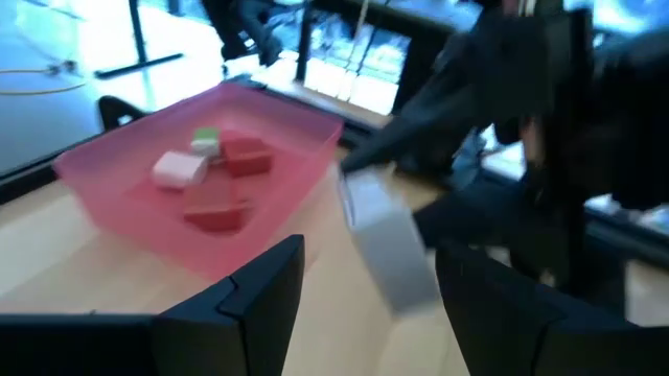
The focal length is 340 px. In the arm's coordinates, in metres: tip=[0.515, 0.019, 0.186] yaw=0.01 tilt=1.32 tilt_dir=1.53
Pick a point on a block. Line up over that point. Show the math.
Block: at (387, 245)
Going straight down, the gripper lands at: (368, 250)
Offset right in the picture ≈ 0.000 m
Offset up in the picture ≈ -0.013 m
Picture right, in the arm's axes = (cos(yaw), sin(yaw)) = (cos(0.01), sin(0.01)) = (1.000, 0.010)
Picture up, in the arm's axes = (-sin(yaw), cos(yaw)) = (-0.010, 1.000)
Move = offset right × picture right + offset up × picture up = 0.000 × (1.000, 0.010) + (-0.013) × (-0.010, 1.000) = (0.000, -0.013) m
Target = tip + move = (0.515, 0.019) + (0.000, -0.013) = (0.515, 0.006) m
Distance to move = √(0.000² + (-0.013)²) = 0.013 m
Lined up to begin with (within 0.02 m)? 0.013 < 0.02, so yes
